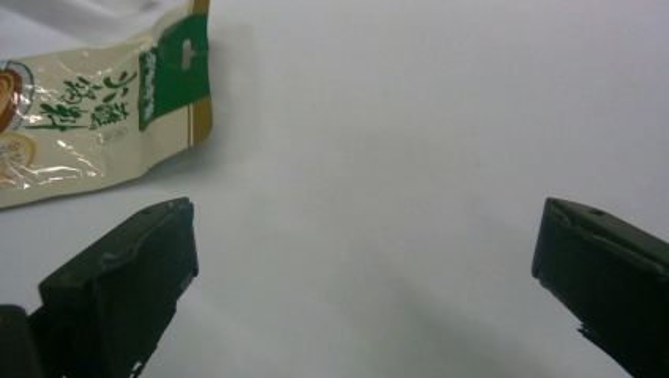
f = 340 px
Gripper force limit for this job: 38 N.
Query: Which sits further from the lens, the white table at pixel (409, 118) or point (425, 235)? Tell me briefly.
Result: the white table at pixel (409, 118)
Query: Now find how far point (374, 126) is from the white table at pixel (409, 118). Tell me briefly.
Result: ~20 mm
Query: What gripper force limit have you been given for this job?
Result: The gripper force limit for this job is 38 N.
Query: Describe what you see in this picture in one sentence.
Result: A cream and green packet with a hang hole lies on a plain pale surface at the upper left, with two dark gripper fingers visible at the left and right edges.
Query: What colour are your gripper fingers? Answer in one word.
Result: Black
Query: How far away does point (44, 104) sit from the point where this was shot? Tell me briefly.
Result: 198 mm from the camera.
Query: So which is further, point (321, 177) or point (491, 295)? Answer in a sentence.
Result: Point (321, 177) sits farther back.
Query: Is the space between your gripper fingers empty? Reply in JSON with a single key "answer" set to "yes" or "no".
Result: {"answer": "yes"}
